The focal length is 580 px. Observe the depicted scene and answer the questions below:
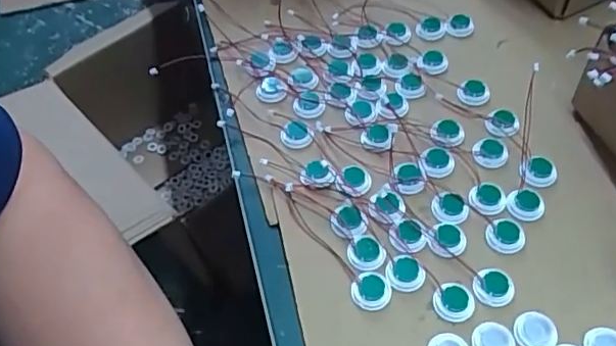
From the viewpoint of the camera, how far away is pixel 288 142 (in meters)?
0.403

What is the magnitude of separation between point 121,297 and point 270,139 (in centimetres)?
15.6

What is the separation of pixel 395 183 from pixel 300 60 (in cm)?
13.1

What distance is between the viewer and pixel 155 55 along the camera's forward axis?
1.239 m

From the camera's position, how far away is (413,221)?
1.165 feet

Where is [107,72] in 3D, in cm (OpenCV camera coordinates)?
(-44.3, -22.2, 128.7)

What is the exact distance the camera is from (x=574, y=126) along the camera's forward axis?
1.328ft

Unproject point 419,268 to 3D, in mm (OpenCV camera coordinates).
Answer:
(65, 56, 337)

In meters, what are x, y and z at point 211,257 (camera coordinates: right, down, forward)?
(-0.157, 0.139, 0.950)

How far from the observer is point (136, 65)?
1.266m

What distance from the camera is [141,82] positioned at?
4.214ft

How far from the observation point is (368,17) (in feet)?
1.519

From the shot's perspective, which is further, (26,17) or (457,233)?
(26,17)

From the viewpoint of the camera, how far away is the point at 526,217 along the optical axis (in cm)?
35.9

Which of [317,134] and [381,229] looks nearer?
[381,229]

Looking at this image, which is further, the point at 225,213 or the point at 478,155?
the point at 225,213

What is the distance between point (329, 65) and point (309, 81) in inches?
0.93

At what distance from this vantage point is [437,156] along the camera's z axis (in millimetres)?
381

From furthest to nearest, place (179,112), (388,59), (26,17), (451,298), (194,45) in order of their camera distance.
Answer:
(26,17) → (179,112) → (194,45) → (388,59) → (451,298)

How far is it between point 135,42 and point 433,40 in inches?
36.51

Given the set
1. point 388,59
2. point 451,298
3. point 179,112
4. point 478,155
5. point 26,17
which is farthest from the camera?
point 26,17

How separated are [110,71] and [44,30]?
1.659 ft

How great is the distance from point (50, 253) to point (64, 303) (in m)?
0.028
